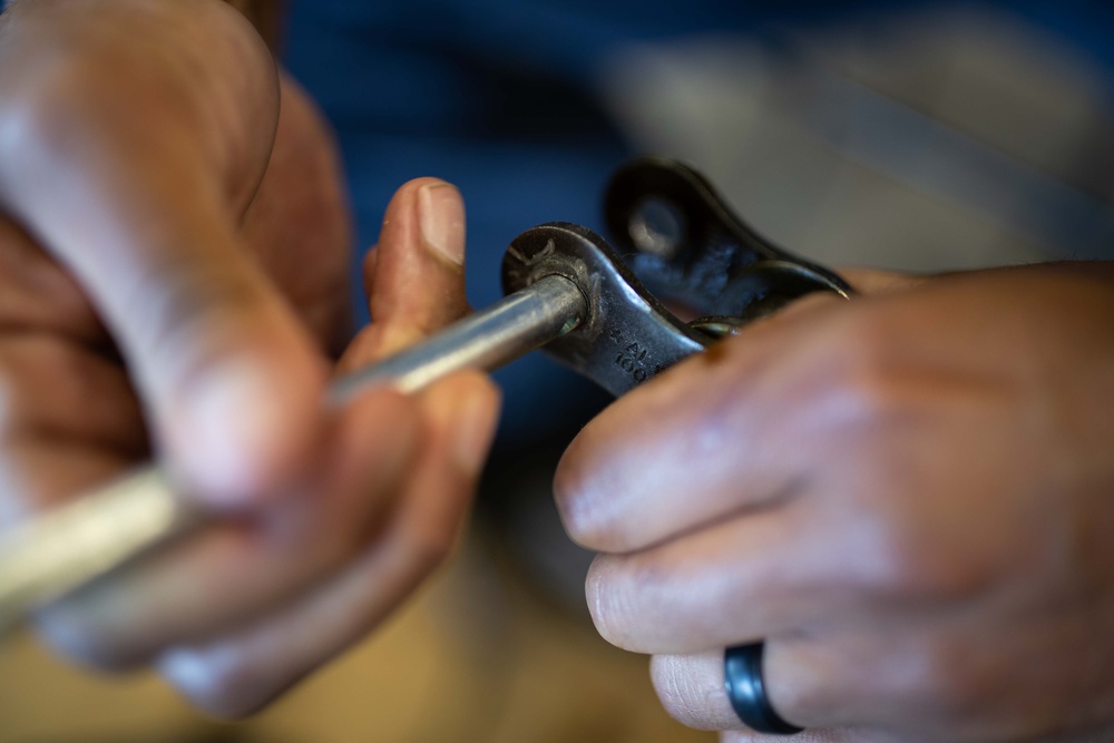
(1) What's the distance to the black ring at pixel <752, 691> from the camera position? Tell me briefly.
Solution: I'd estimate 9.9 inches.
